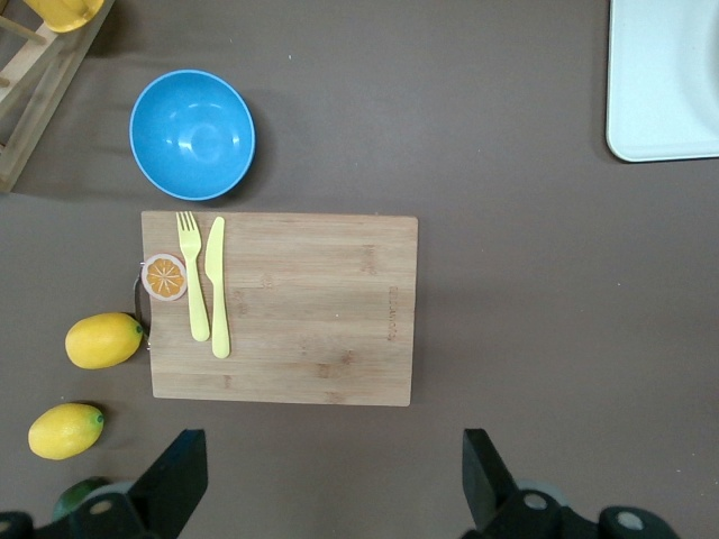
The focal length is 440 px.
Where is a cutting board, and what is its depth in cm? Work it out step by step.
Pixel: (320, 285)
Endpoints: (150, 304), (413, 311)
Apparent span = √((413 - 150)² + (311 - 304)²) = 263 px
Physical span ≈ 32.2 cm
Distance = focal length · physical span / apparent span = 440 · 32.2 / 263 = 53.9 cm
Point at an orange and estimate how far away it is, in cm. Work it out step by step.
Pixel: (163, 270)
Endpoints: (164, 254), (164, 300)
Apparent span = 300 - 254 = 46 px
Physical span ≈ 5.7 cm
Distance = focal length · physical span / apparent span = 440 · 5.7 / 46 = 54.5 cm
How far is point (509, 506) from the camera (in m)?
0.103
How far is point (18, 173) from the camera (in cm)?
51.9
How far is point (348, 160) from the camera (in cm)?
51.2
